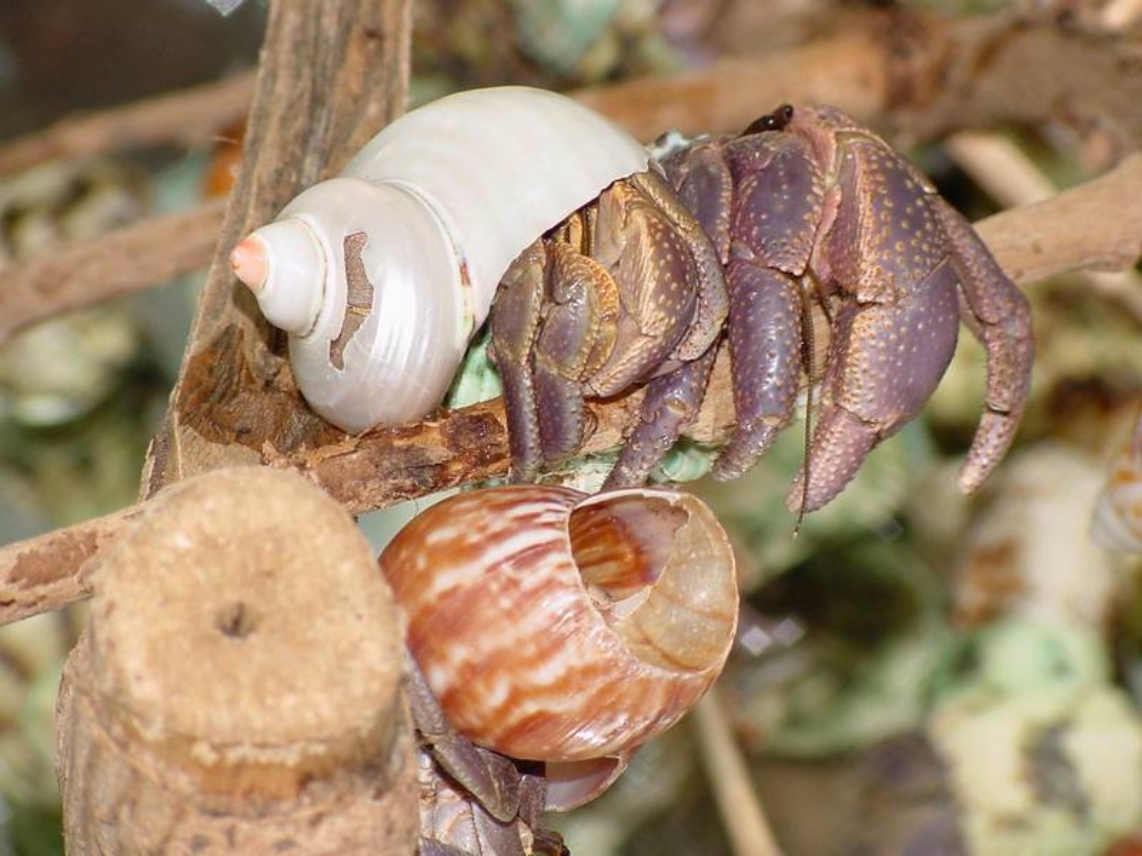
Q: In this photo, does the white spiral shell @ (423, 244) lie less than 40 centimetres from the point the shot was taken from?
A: Yes.
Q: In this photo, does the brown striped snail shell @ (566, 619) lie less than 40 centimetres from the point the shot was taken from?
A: Yes.
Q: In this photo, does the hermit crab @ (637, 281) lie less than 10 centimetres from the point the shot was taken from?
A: No.
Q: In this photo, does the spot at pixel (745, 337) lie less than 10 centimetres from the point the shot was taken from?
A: No.
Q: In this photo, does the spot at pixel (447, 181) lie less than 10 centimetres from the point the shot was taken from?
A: No.
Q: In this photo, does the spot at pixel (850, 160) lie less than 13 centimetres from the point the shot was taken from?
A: No.
